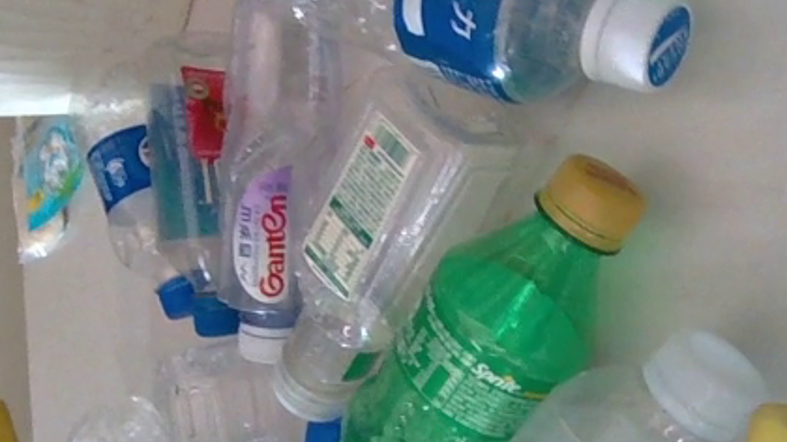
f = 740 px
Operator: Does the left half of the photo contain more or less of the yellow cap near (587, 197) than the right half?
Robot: less
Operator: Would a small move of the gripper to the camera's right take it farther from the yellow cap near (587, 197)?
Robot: no
